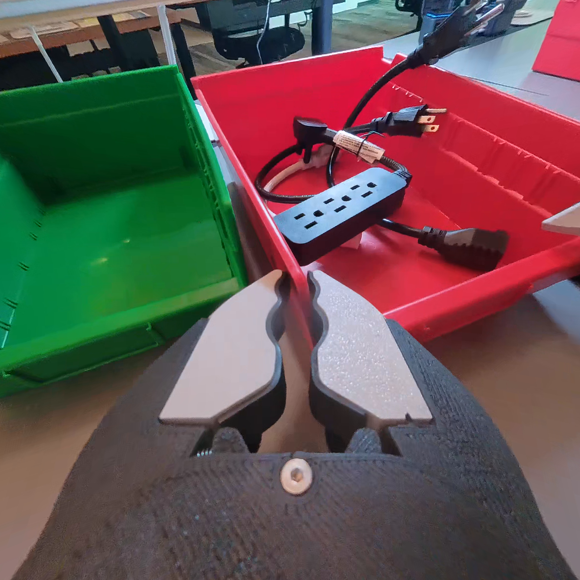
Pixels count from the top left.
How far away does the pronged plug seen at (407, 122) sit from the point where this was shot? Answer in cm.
approx. 24.6 cm
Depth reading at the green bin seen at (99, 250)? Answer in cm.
approx. 27.9 cm
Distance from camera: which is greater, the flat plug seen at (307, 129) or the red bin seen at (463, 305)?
the flat plug
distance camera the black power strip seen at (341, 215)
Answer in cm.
approx. 19.8 cm
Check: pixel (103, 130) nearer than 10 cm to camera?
no
